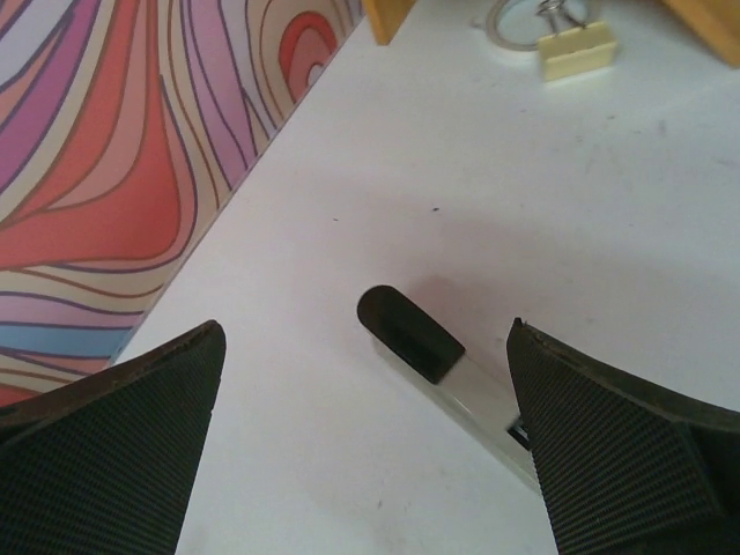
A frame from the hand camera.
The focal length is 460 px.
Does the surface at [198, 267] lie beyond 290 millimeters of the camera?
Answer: Yep
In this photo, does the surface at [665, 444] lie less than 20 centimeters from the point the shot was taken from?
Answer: Yep
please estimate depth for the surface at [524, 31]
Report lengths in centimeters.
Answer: Along the camera's viewing axis, the surface at [524, 31] is 39.4 centimeters out.
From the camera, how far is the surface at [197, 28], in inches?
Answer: Relative to the camera, the surface at [197, 28] sits at a depth of 15.6 inches.
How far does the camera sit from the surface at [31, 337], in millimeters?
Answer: Looking through the camera, the surface at [31, 337] is about 365 millimeters away.
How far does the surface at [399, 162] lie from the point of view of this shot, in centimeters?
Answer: Relative to the camera, the surface at [399, 162] sits at a depth of 37.3 centimeters.
